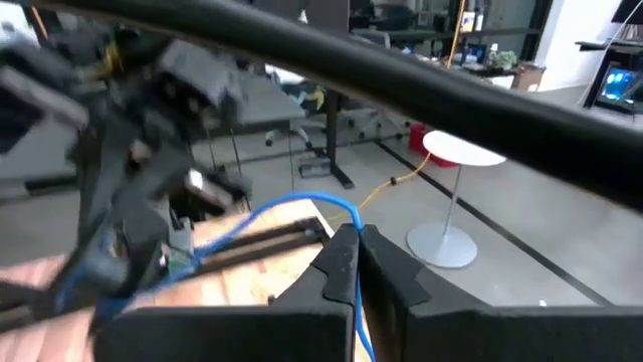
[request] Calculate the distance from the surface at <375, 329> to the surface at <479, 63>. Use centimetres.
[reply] 296 centimetres
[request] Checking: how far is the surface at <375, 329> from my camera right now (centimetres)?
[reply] 8 centimetres
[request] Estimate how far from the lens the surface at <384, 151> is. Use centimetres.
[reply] 306 centimetres
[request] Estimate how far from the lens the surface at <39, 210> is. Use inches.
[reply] 83 inches
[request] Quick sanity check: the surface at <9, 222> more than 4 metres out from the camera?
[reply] nope
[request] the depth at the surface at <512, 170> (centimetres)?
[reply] 277 centimetres
